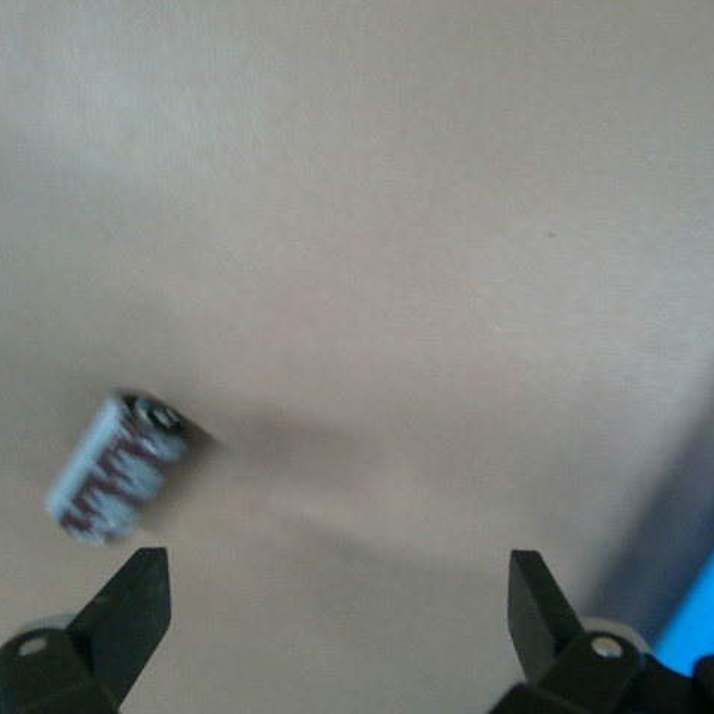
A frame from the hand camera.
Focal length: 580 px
1. How far ahead of your fingertips is the electrolytic capacitor @ column 121, row 464, counting only the way the gripper faces?
3.0 centimeters
2. Should you shift left or right to be lined up with the electrolytic capacitor @ column 121, row 464?
left
3. How much higher or lower than the tool line is the electrolytic capacitor @ column 121, row 464, as seen by the wrist camera?
2.6 centimeters up
